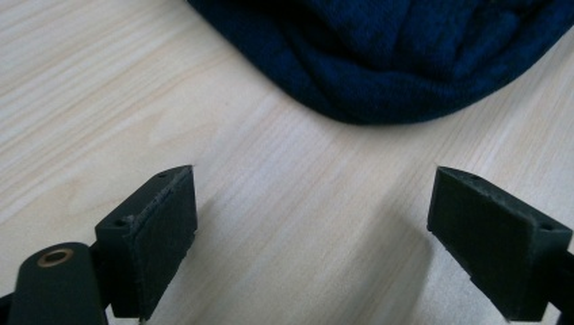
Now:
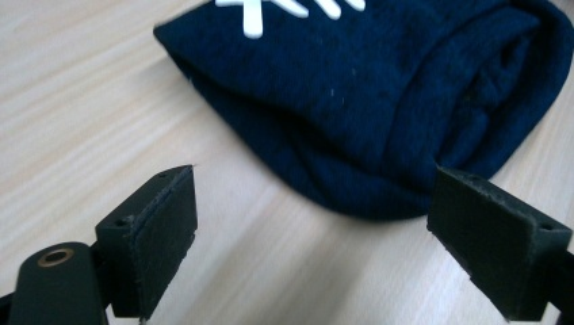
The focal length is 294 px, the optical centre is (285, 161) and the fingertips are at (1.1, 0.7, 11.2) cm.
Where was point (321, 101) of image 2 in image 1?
out of view
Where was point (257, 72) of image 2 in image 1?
out of view
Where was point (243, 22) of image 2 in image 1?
out of view
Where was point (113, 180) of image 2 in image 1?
[100, 92]
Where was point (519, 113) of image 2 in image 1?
[555, 5]
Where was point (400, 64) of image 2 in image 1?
out of view
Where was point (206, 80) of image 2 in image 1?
out of view
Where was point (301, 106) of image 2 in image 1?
out of view
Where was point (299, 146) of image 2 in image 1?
[300, 47]
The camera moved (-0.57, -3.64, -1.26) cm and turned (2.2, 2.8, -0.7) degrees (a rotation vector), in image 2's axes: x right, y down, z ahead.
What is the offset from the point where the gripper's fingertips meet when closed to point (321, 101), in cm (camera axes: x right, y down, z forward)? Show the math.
In image 1: out of view, so can't triangulate
Depth by eye ~ 12.8 cm
Right of the camera = (x - centre x) * depth / focal length = (321 - 285) * 12.8 / 294 = 1.6 cm
Down from the camera = (y - centre y) * depth / focal length = (101 - 161) * 12.8 / 294 = -2.6 cm
Offset = (right, down, depth) - fingertips = (1.6, -2.6, 12.8) - (1.1, 0.7, 11.2) = (0.5, -3.3, 1.6) cm
Between the fingers? no
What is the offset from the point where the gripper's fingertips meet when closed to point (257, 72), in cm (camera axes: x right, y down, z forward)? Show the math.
In image 1: out of view, so can't triangulate
Depth by eye ~ 13.2 cm
Right of the camera = (x - centre x) * depth / focal length = (257 - 285) * 13.2 / 294 = -1.3 cm
Down from the camera = (y - centre y) * depth / focal length = (72 - 161) * 13.2 / 294 = -4.0 cm
Offset = (right, down, depth) - fingertips = (-1.3, -4.0, 13.2) - (1.1, 0.7, 11.2) = (-2.4, -4.7, 2.0) cm
Between the fingers? no
